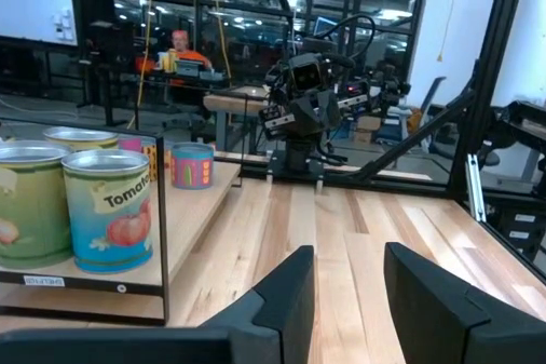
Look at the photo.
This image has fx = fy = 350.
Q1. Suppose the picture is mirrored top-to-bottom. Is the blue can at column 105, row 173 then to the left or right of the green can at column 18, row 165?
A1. right

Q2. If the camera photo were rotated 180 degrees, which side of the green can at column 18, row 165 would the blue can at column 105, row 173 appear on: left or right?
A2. left

